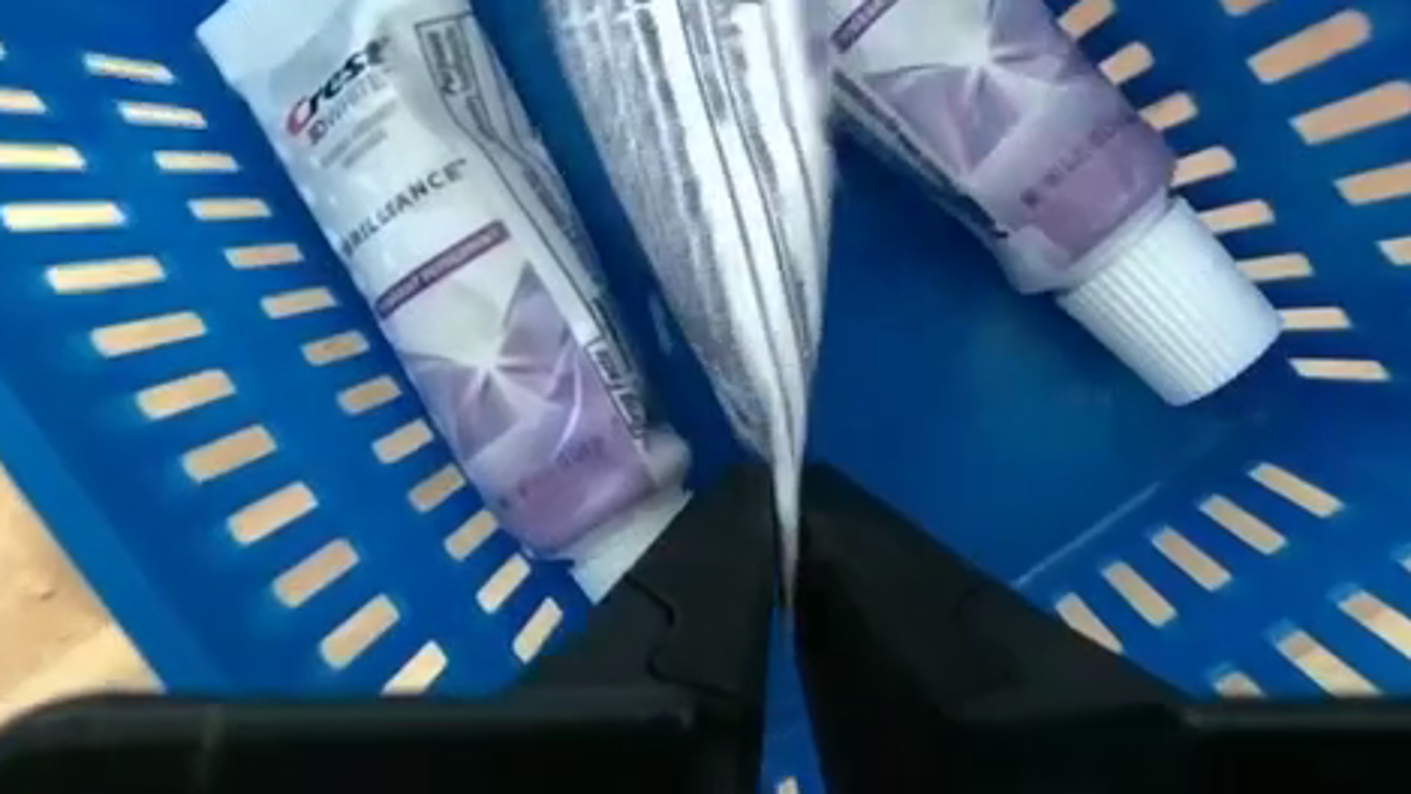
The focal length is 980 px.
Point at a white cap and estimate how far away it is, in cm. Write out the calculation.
Pixel: (1174, 311)
Opposite edges: (1122, 253), (1228, 380)
Size in pixels = √((1228 − 1122)² + (380 − 253)²) = 165 px
True size ≈ 1.8 cm
Depth = focal length × true size ÷ size in pixels = 980 × 1.8 ÷ 165 = 10.7 cm
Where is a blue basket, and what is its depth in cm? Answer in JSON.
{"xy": [1355, 530], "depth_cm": 9.7}
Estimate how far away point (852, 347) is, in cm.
12.2
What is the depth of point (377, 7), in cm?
10.7
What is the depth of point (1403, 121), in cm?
8.1
